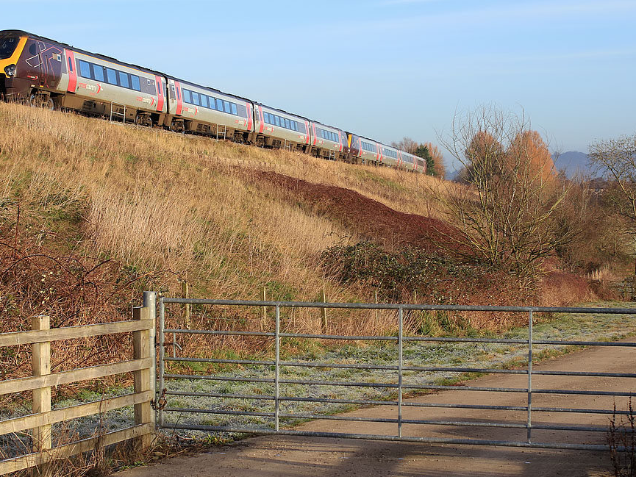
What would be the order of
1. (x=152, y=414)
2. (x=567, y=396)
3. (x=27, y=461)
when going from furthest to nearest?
(x=567, y=396)
(x=152, y=414)
(x=27, y=461)

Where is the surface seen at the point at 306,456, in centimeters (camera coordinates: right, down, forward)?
(-12, 227, 775)

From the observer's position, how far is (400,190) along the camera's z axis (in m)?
49.4

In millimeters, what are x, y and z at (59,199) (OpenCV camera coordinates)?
(-6222, -935, 18106)

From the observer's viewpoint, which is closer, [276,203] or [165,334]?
[165,334]

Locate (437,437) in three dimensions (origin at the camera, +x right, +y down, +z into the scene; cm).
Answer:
(129, 216, 807)

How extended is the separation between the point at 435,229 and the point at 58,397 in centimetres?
1887

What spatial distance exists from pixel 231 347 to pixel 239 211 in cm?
1035

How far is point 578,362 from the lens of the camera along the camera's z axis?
16.2 meters

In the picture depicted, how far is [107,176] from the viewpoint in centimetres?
2208

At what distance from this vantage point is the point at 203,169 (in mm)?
28657

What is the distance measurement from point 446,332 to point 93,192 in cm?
966

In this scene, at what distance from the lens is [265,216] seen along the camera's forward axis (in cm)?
2434

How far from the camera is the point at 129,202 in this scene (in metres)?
19.6

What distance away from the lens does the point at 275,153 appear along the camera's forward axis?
4148 cm

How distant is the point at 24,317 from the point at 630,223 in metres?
45.3

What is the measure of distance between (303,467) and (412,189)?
44.8m

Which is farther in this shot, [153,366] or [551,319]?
[551,319]

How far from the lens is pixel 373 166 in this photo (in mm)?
56809

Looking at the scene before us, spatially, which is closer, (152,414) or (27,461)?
(27,461)

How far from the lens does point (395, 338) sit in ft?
27.5

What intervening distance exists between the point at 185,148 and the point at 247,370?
68.5 ft

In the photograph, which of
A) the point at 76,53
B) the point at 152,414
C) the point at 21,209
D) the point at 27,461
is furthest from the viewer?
the point at 76,53
